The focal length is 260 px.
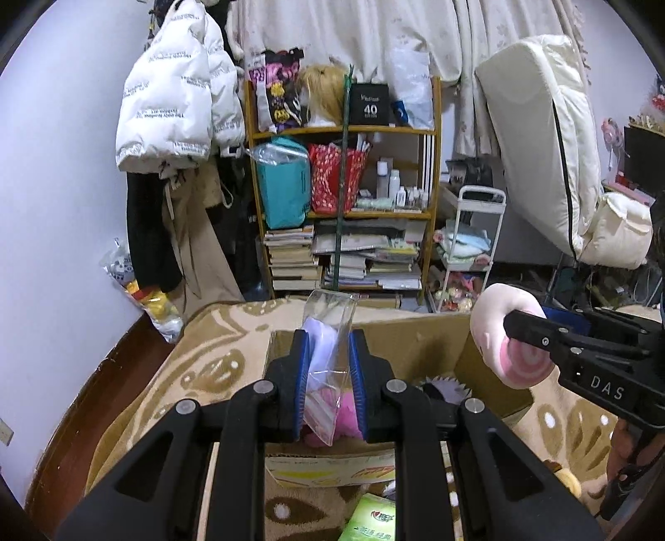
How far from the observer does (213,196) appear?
88.4 cm

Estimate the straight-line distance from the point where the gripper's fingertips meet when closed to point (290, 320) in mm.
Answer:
338

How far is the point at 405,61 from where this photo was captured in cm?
66.5

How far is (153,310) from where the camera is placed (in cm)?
87.1

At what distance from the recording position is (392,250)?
40.53 inches

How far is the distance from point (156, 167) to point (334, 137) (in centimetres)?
61.8

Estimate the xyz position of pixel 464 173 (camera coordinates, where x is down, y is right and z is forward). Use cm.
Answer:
(-33.6, 46.7, 74.8)

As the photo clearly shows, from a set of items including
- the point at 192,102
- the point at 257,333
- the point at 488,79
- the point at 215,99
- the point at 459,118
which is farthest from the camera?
the point at 459,118

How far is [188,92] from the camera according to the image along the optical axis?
0.488 m

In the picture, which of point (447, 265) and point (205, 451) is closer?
point (205, 451)

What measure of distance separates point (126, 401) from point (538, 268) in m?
2.302

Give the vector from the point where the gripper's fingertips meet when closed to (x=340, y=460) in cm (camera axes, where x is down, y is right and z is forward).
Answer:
(9.8, 0.8, 1.5)

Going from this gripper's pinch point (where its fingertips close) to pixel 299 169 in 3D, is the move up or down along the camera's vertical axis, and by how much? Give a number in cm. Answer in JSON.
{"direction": "up", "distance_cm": 38.4}

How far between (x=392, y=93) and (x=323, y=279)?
0.807 meters

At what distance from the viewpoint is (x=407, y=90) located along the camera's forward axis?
72.1 centimetres

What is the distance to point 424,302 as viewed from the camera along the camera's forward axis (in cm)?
112.9

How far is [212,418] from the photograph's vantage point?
0.218ft

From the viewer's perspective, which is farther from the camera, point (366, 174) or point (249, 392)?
point (366, 174)

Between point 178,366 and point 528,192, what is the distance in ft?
3.728

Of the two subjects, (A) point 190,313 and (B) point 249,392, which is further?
(A) point 190,313

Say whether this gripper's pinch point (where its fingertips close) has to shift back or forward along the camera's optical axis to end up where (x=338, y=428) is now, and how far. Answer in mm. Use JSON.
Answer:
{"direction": "forward", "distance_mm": 103}

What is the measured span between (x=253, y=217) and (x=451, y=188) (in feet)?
2.636

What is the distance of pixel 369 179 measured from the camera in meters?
1.027

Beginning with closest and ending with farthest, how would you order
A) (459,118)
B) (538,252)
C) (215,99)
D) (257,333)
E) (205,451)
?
(205,451)
(257,333)
(215,99)
(459,118)
(538,252)

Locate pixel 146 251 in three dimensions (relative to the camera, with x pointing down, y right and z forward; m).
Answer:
(-0.070, -0.647, 0.739)

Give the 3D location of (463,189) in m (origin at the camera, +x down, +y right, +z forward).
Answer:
(-0.263, 0.433, 0.718)

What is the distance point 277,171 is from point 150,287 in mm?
653
